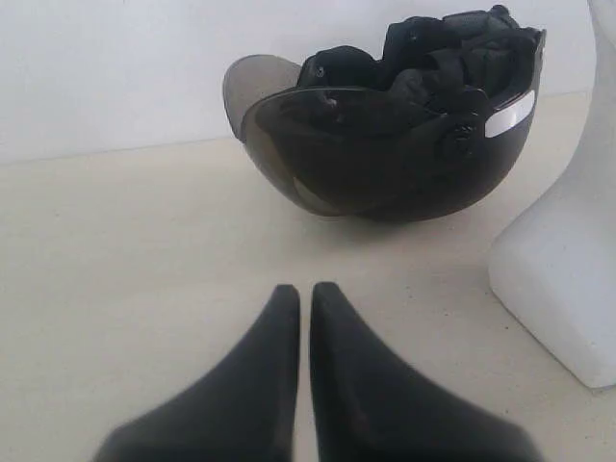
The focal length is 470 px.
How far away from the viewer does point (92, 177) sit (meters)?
around 0.609 meters
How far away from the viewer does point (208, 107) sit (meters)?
around 0.669 meters
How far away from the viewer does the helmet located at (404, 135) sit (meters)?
around 0.325 meters
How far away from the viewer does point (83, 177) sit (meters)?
around 0.610 meters
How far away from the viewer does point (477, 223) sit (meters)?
around 0.477 meters
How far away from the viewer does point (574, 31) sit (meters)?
around 0.682 meters
